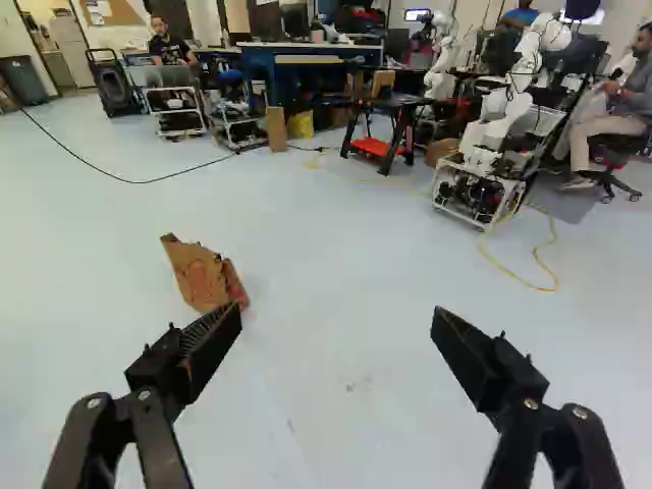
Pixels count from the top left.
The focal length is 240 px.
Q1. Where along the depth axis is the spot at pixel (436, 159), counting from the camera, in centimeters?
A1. About 237.1 centimeters

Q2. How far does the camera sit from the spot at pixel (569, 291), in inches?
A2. About 51.7 inches

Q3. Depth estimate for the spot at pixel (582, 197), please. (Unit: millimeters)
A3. About 2137 millimeters

